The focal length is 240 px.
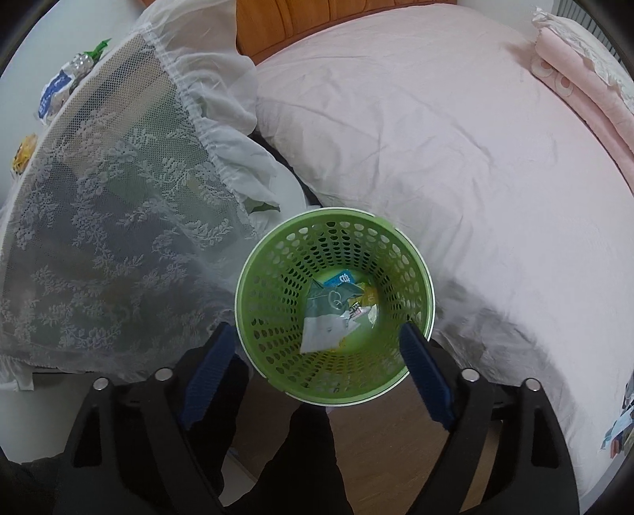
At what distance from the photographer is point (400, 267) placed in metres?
0.36

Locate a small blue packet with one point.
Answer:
(339,279)

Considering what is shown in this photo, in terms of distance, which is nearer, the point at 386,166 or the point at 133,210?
the point at 133,210

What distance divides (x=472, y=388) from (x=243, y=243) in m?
0.36

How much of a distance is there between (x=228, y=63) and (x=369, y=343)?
0.54 m

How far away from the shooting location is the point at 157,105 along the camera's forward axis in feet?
0.54

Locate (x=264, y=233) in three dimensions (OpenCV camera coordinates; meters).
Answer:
(-0.079, -0.042, 0.369)

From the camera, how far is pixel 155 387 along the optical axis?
0.07 m

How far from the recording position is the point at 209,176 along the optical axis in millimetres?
264

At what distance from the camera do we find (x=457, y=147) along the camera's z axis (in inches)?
13.96

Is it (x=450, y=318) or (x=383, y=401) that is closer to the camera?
(x=450, y=318)

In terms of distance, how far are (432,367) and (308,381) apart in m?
0.28

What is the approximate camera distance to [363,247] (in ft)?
1.37

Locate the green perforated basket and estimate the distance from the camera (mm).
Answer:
(335, 313), 517 mm

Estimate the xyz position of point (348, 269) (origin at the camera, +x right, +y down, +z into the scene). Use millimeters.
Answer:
(73, 20, 555)

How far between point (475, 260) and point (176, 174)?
41.1cm

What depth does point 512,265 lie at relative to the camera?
288 mm

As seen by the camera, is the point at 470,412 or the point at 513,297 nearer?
the point at 470,412

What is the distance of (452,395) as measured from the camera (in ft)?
0.21
